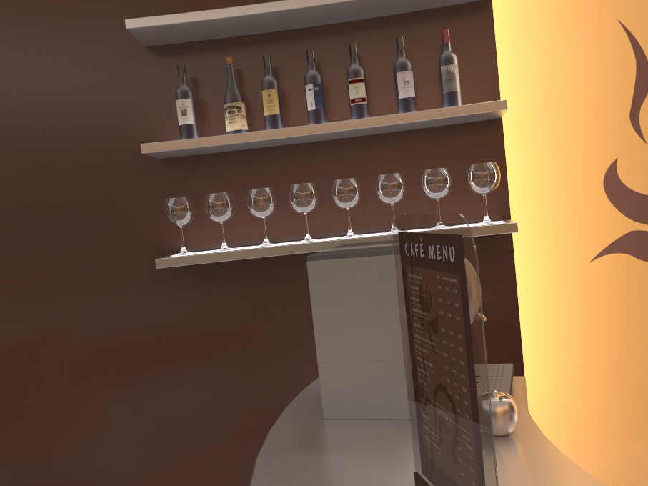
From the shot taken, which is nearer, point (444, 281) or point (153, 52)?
point (444, 281)

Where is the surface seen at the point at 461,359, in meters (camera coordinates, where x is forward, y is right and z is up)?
(0.71, 0.15, -0.13)

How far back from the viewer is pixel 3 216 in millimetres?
2506

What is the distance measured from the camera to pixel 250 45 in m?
2.52

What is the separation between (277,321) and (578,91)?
1.80 meters

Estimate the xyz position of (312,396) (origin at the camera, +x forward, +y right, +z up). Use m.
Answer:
(1.47, -0.03, -0.36)

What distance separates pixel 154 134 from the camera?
254 centimetres

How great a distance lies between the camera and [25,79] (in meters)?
2.50

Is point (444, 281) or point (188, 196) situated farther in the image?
point (188, 196)

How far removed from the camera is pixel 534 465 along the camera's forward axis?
986mm

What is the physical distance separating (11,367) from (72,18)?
1.41 metres

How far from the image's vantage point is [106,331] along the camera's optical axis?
101 inches

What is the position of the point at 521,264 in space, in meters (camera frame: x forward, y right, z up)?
(3.19, 0.99, -0.11)

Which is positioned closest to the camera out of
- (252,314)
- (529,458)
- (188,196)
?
(529,458)

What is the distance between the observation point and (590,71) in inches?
118

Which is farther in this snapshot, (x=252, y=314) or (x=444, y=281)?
(x=252, y=314)

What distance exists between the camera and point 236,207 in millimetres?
2562

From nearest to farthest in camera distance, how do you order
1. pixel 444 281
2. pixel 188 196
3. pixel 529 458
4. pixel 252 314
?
pixel 444 281
pixel 529 458
pixel 188 196
pixel 252 314

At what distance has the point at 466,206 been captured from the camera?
247 centimetres

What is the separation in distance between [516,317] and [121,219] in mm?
1612

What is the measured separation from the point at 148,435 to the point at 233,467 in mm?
376

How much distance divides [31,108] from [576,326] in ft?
8.70

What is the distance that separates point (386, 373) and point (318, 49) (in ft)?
5.31
